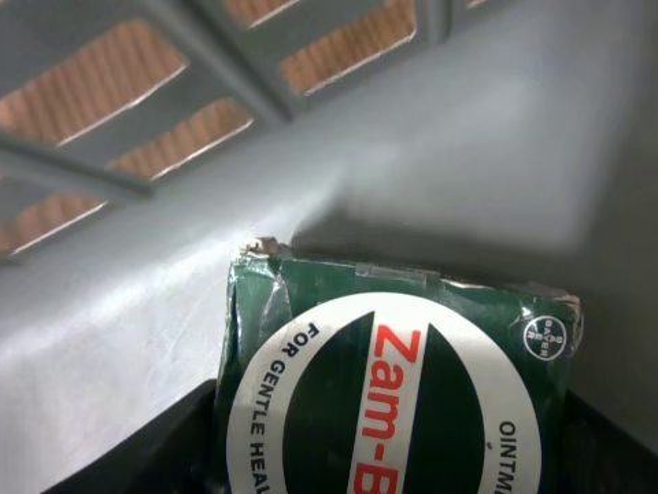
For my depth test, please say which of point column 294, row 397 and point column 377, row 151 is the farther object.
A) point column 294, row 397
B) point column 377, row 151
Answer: B) point column 377, row 151
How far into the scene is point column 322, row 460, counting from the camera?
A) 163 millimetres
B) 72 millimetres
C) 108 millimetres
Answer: B) 72 millimetres
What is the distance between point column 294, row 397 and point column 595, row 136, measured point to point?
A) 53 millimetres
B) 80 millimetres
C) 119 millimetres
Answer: B) 80 millimetres
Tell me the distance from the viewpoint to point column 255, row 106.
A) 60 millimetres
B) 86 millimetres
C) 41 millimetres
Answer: B) 86 millimetres
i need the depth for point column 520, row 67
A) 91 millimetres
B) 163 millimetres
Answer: A) 91 millimetres
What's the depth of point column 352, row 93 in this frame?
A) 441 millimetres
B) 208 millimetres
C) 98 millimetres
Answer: C) 98 millimetres
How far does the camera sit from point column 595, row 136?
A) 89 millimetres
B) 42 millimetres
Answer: A) 89 millimetres
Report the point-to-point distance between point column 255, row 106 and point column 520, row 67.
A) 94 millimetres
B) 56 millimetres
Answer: B) 56 millimetres
